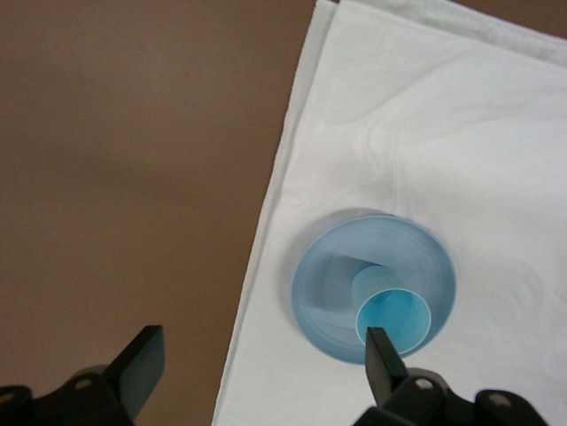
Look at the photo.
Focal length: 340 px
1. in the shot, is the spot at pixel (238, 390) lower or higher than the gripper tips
In the shot, the spot at pixel (238, 390) appears lower than the gripper tips.
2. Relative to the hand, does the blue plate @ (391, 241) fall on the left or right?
Pretty sure it's right.
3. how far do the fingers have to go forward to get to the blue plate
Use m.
About 0.248 m.
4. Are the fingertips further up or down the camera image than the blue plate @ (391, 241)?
The fingertips are further down in the camera image.
